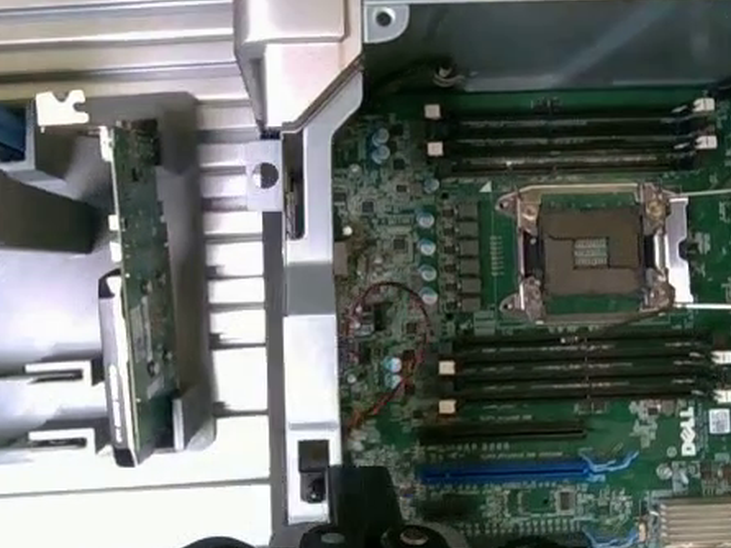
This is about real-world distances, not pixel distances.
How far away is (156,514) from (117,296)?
156 mm

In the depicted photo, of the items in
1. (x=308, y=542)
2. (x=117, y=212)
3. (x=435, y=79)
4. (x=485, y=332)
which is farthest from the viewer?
(x=485, y=332)

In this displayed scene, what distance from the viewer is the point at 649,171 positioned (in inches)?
14.67

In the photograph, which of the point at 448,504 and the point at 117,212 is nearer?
the point at 117,212

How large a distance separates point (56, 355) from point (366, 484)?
11.18 inches

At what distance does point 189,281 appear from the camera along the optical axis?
14.52 inches

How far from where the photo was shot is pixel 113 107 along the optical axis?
1.177 ft

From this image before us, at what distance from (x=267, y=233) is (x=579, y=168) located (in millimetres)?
178

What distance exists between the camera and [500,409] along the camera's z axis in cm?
36.6

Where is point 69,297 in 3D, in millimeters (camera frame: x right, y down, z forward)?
(-169, 14, 355)

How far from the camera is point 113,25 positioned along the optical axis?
1.199 ft

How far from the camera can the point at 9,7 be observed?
14.12 inches

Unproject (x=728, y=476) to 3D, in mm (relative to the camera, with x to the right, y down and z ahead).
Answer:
(198, 111, 377)

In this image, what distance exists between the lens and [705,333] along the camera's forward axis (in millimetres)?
371

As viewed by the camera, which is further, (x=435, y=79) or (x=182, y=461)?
(x=182, y=461)

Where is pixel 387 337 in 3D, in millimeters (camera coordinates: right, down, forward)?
(11, 34, 360)

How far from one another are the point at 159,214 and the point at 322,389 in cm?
17.1

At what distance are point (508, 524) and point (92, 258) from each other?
27.5 centimetres

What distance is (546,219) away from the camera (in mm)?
366

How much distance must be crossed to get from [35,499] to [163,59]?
0.268 meters

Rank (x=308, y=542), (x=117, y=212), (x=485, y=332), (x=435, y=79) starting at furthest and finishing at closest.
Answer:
(x=485, y=332) > (x=435, y=79) > (x=117, y=212) > (x=308, y=542)

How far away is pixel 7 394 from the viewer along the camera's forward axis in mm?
352

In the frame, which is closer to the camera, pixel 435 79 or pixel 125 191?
pixel 125 191
